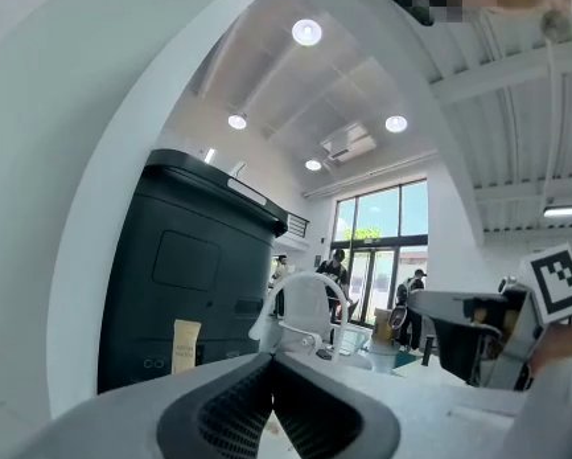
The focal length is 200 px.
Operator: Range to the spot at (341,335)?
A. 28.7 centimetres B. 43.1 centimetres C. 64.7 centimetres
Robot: B
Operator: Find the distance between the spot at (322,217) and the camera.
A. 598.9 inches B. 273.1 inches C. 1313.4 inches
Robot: B
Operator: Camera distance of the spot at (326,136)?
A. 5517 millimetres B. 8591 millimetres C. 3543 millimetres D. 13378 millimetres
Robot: A
